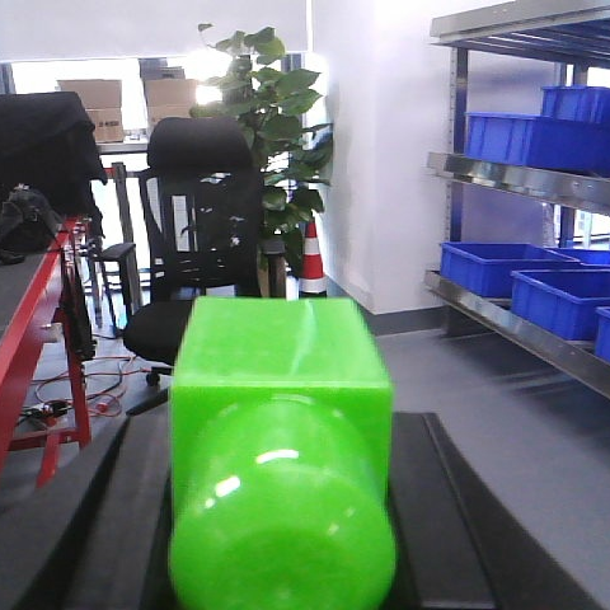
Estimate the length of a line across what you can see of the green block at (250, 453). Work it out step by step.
Real size ≈ 3.0 cm
Edges: (170, 453), (389, 453)
Size in the image = 389 - 170 = 219 px
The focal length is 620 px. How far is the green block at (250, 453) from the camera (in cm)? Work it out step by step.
Distance from the camera = focal length × real size / size in the image = 620 × 3.0 / 219 = 8.5 cm
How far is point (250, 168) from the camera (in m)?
2.314
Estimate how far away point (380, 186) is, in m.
2.656
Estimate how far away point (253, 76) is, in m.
2.915
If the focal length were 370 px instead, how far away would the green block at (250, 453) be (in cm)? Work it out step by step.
Distance from the camera = focal length × real size / size in the image = 370 × 3.0 / 219 = 5.1 cm
